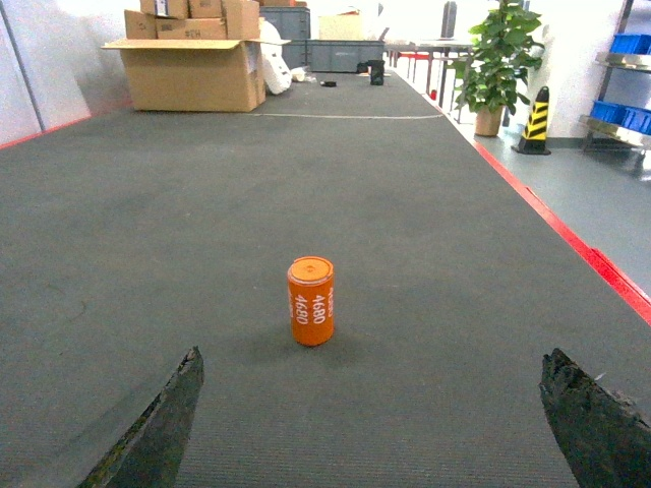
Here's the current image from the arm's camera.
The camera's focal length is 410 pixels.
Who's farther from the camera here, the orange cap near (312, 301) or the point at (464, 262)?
I'd go with the point at (464, 262).
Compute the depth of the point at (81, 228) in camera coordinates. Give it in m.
Its depth is about 0.653 m.
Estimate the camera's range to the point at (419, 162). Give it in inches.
38.5 in from the camera.
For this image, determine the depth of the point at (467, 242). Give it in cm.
I'd say 61.4 cm.
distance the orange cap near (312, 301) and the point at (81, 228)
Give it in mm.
Close to 480 mm.
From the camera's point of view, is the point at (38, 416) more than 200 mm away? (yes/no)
yes
